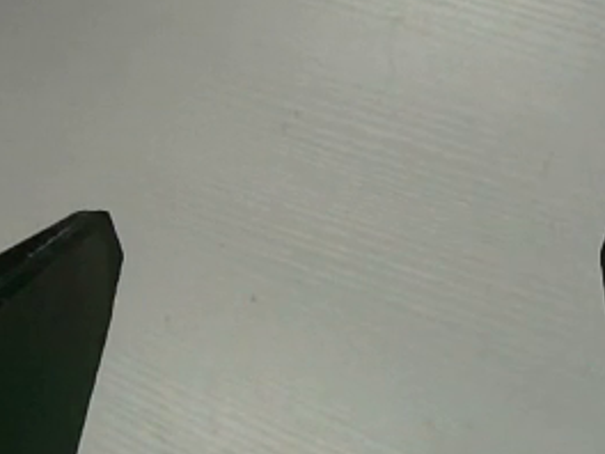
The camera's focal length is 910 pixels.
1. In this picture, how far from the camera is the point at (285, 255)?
14.0in
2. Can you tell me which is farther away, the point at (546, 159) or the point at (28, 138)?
the point at (28, 138)
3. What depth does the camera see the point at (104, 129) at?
15.2in
